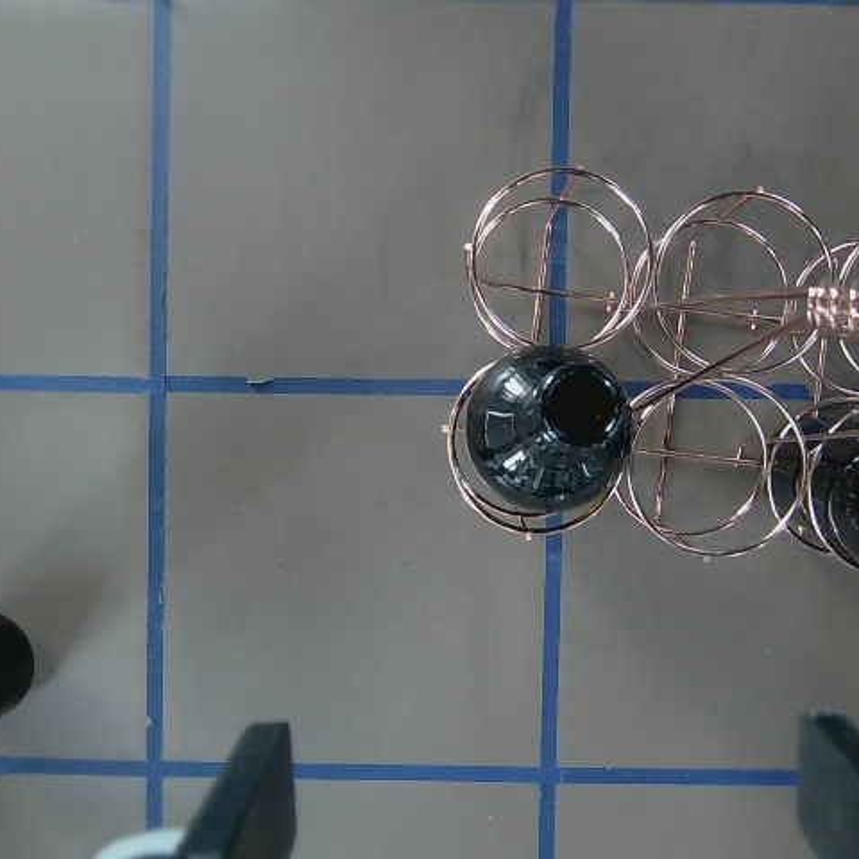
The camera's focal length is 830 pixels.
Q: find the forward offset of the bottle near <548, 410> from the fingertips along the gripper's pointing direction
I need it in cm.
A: Along where the gripper points, the separation between its tips and the bottle near <548, 410> is 9.7 centimetres.
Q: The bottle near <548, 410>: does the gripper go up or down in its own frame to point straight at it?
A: For pointing at the bottle near <548, 410>, the required vertical shift in the end effector's frame is up.
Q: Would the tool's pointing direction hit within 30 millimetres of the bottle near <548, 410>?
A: No.
